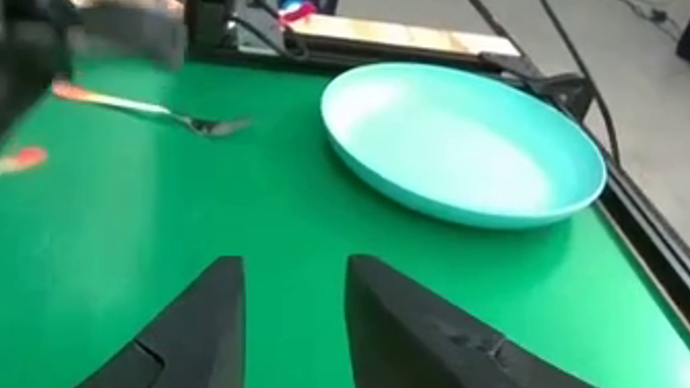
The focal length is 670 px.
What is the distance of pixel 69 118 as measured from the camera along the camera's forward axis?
541 millimetres

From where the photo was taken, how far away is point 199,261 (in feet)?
1.45

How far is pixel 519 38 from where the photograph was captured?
10.189 feet

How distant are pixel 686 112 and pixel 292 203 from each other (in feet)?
8.71

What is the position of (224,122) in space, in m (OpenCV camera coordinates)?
(-0.107, -0.062, 0.582)

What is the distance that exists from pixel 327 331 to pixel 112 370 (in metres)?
0.36

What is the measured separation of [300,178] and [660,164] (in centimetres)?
212.9

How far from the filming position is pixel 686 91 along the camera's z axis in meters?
2.97

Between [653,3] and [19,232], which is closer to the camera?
[19,232]

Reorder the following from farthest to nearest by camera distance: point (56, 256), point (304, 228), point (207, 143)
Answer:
point (207, 143), point (304, 228), point (56, 256)

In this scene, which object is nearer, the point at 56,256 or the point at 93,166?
the point at 56,256

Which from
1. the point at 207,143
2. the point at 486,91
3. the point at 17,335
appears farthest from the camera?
the point at 486,91

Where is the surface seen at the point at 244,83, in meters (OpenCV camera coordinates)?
(-0.099, -0.108, 0.654)

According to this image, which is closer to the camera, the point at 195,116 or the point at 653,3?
the point at 195,116

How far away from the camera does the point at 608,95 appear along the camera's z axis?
2.78m

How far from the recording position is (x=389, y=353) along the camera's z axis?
8.8 centimetres

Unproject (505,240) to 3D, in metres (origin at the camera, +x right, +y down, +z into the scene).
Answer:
(0.117, 0.035, 0.532)

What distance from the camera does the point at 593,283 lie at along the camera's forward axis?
20.15 inches

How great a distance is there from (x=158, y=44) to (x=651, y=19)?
12.406 feet

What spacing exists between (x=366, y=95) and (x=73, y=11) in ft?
1.20

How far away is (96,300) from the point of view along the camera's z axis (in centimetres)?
39.4

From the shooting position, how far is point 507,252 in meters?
0.52

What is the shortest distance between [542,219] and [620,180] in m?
0.13
